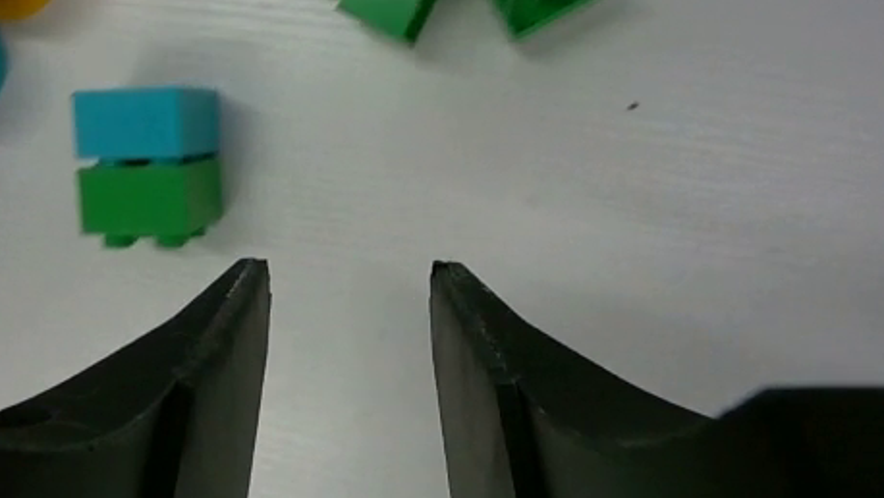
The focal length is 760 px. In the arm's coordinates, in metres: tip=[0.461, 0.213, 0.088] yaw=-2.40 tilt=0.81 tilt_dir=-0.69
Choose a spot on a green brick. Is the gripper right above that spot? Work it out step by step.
Green brick: pixel (166, 203)
Going straight down, the gripper lands at: (392, 225)
Error right in the image ~ -0.058 m
Error up in the image ~ 0.009 m
Image right, in the arm's axes = (cos(yaw), sin(yaw)) = (cos(-2.40), sin(-2.40)) = (-0.737, -0.675)
Image up, in the arm's axes = (-sin(yaw), cos(yaw)) = (0.675, -0.737)
Move = error right * image right + error up * image up = -0.058 * (-0.737, -0.675) + 0.009 * (0.675, -0.737) = (0.049, 0.033) m
Goal = tip + move = (0.461, 0.213) + (0.049, 0.033) = (0.510, 0.246) m
Distance to move = sqrt(0.049**2 + 0.033**2) = 0.059 m
Lined up (within 0.02 m)? 0.059 >= 0.02, so no
